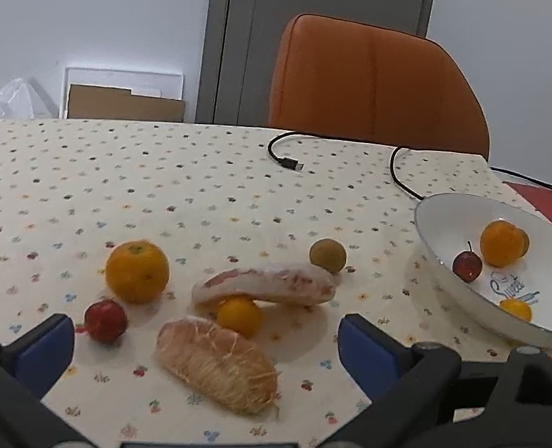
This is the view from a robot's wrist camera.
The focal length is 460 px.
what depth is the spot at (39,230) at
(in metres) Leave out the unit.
0.309
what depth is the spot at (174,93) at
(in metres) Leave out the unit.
1.670
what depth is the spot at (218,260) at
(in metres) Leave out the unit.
0.324
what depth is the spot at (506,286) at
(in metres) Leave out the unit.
0.357
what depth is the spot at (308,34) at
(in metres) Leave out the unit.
0.685
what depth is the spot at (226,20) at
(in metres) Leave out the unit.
1.580
